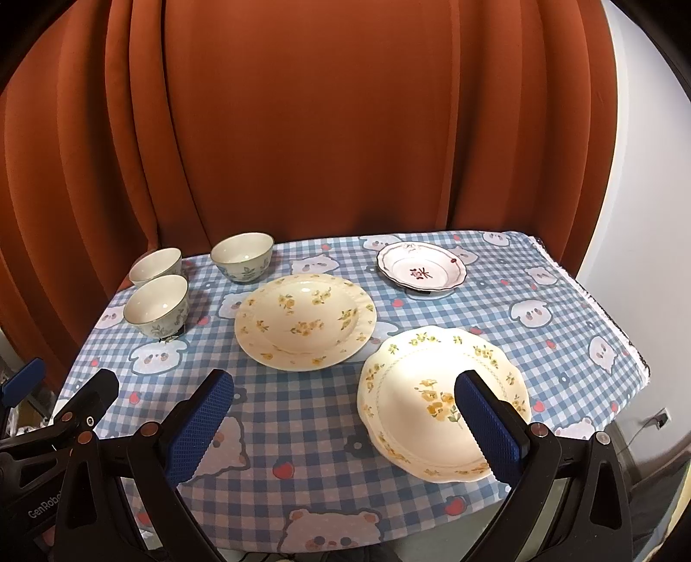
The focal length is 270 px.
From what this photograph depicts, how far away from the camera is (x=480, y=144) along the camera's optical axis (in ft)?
1.700

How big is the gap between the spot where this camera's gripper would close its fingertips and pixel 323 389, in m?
0.209

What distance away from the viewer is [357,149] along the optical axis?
0.501m

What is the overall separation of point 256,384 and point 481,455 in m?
0.289

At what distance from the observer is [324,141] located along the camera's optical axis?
480 mm

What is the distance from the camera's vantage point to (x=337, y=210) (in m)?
0.595

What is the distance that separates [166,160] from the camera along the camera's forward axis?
16.08 inches

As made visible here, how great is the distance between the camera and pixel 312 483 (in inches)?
8.86

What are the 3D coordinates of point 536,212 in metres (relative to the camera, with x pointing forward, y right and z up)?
(0.635, 0.598, 0.261)

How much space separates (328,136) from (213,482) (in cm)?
60.1

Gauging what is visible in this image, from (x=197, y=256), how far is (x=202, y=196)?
158 mm

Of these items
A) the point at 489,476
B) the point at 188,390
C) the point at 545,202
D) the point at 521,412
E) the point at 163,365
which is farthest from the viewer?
the point at 545,202

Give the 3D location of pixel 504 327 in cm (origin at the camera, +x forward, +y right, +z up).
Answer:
(39.8, 27.8, -5.4)

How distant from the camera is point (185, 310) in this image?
0.364 m

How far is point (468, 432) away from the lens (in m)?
0.255

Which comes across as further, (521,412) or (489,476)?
(521,412)

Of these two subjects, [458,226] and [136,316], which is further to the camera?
[458,226]

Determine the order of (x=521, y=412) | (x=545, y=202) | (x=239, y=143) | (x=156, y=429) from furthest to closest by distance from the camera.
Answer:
(x=545, y=202) → (x=239, y=143) → (x=521, y=412) → (x=156, y=429)

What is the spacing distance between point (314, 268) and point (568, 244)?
739mm

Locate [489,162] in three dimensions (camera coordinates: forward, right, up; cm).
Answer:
(55.0, 37.8, 34.7)

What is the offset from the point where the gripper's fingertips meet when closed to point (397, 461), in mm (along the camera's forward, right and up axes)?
(82, 49, -117)

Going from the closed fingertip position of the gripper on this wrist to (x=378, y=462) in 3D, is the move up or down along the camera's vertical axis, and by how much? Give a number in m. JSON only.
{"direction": "down", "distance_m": 0.141}

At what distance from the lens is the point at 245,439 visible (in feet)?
0.852

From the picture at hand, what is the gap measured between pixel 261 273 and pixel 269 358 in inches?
8.51

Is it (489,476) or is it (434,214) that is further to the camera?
(434,214)

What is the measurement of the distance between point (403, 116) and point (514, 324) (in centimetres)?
46.7

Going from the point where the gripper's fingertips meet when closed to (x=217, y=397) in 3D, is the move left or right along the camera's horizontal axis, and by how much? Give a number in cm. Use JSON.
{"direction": "left", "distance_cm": 5.0}
